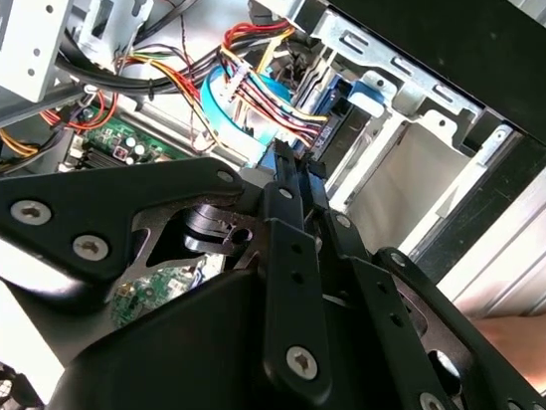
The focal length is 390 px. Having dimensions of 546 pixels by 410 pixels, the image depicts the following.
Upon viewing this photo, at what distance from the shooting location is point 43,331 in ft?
0.210

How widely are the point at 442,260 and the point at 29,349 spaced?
0.601ft

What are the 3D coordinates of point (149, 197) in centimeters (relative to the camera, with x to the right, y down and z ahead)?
(-2.8, -0.2, 8.9)

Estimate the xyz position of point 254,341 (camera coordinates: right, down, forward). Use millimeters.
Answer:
(-3, 24, 70)

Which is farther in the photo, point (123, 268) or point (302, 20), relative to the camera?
point (302, 20)

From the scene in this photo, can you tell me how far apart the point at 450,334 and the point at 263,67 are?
0.208 metres

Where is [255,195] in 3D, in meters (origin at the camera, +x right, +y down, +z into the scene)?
(-0.006, -0.003, 0.123)

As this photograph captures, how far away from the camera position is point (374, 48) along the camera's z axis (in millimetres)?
163

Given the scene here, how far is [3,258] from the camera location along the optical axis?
66 millimetres

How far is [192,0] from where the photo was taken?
0.293m

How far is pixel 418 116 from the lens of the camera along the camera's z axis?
0.615 ft

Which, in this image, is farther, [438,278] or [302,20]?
[438,278]

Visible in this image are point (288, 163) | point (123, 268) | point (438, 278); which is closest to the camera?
point (123, 268)

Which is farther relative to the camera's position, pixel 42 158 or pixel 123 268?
pixel 42 158

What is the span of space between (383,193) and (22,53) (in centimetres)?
25.1

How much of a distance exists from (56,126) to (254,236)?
0.261m

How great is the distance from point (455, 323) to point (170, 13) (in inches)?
11.75

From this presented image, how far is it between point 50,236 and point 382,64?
145 millimetres

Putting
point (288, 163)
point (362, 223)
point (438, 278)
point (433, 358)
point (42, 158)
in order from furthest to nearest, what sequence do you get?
point (42, 158)
point (362, 223)
point (438, 278)
point (288, 163)
point (433, 358)

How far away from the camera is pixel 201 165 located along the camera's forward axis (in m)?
0.111

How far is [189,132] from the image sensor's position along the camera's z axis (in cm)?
34.8

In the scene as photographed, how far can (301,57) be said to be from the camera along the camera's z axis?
11.46 inches

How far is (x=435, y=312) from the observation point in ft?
0.346
